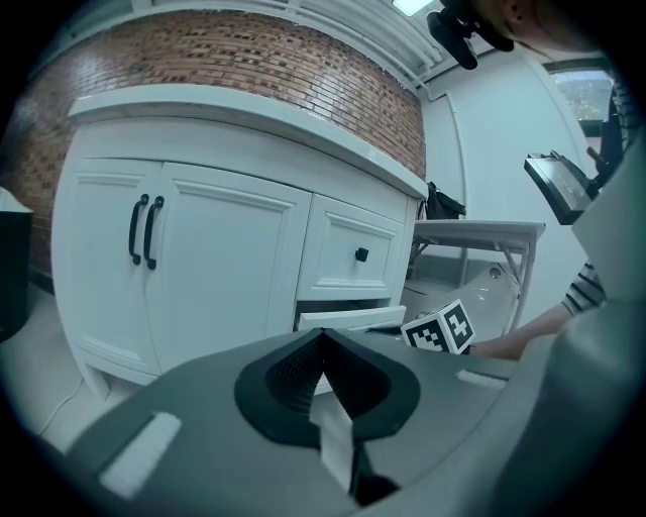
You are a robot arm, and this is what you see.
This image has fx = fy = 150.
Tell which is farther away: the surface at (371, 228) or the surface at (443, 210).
the surface at (443, 210)
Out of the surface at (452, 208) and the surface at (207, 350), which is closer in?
the surface at (207, 350)
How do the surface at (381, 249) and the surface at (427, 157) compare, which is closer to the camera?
the surface at (381, 249)
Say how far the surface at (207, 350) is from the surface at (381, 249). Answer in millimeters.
approx. 467 mm
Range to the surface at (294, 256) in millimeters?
approx. 292 mm
